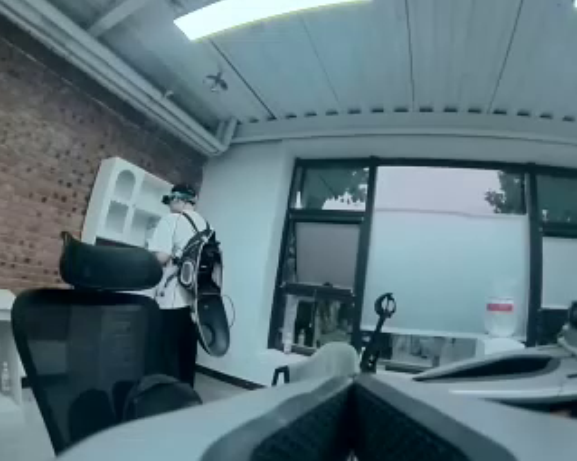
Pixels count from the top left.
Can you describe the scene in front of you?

I see a room with a brick wall on the left, pale walls and dark-framed windows. A person wearing a white top, dark trousers and gear on their head and back stands near a white shelf. A black office chair with a headrest is in the foreground on the left.

Depth-wise, the point at (160, 398) or the spot at (292, 270): which comes first?

The nearer one is the point at (160, 398).

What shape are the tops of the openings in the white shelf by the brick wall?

At least one of the openings has a rounded, arched top.

What depth would a depth sensor at the camera report for the spot at (357, 187)? Report lengths in meters.

Approximately 2.83 m.

Depth estimate for the spot at (205, 373), please. Report lengths in meters.

About 2.76 m from the camera.

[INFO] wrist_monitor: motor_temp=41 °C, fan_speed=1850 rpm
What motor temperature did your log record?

The log recorded a motor temperature of 41 °C.

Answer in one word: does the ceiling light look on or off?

On

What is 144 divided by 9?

144 divided by 9 is 16.

